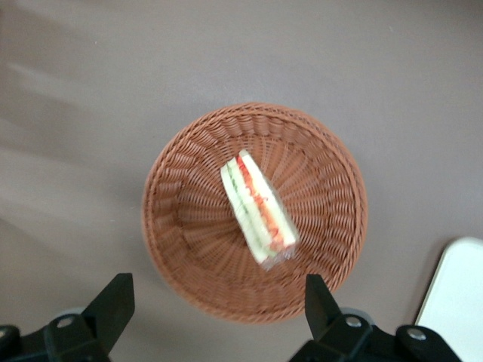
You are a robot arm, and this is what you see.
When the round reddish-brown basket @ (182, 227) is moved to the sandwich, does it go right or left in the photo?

Right.

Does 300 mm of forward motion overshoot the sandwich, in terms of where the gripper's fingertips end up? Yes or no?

Yes.

